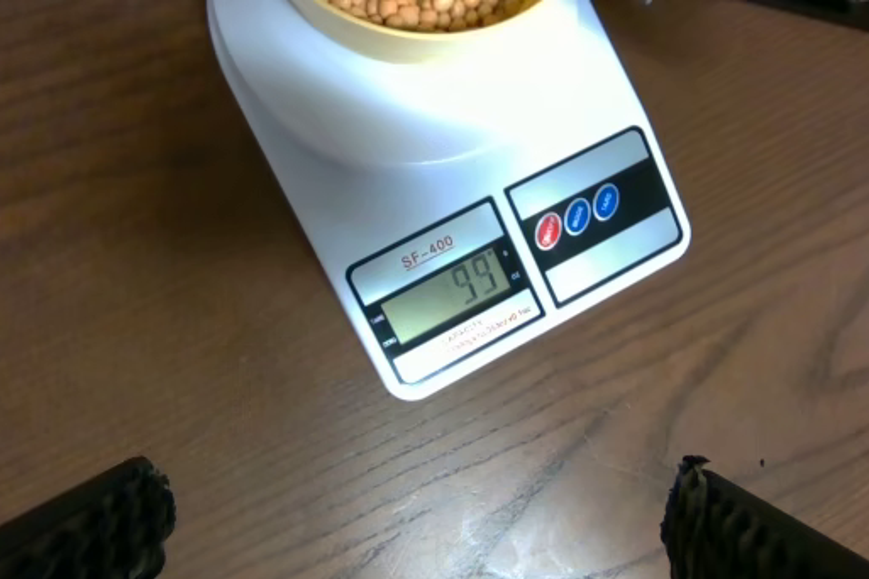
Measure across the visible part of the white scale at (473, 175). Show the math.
True span ≈ 14.9 cm
Opposite edges: (296, 209), (612, 51)
Span in the image = √((612 − 296)² + (209 − 51)²) = 353 px
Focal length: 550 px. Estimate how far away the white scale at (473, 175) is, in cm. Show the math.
Distance = focal length × true span / span in the image = 550 × 14.9 / 353 = 23.2 cm
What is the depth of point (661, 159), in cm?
23.8
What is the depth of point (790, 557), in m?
0.071
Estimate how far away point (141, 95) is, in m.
0.229
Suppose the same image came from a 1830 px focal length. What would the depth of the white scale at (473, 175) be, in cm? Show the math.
Distance = focal length × true span / span in the image = 1830 × 14.9 / 353 = 77.2 cm
